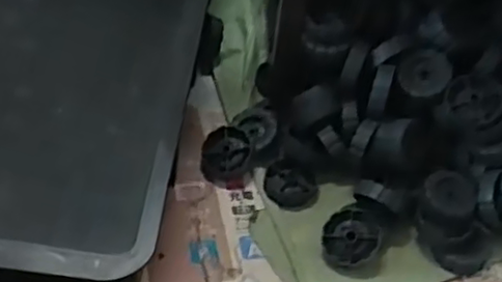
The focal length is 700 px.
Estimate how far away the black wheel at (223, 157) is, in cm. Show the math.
Endpoints: (227, 126), (227, 189)
Physical size ≈ 4.7 cm
Size in the image = 189 − 126 = 63 px
Depth = focal length × physical size / size in the image = 700 × 4.7 / 63 = 52.2 cm
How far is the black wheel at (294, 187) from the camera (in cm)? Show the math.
Endpoints: (263, 185), (318, 185)
Physical size ≈ 4.1 cm
Size in the image = 318 − 263 = 55 px
Depth = focal length × physical size / size in the image = 700 × 4.1 / 55 = 52.2 cm
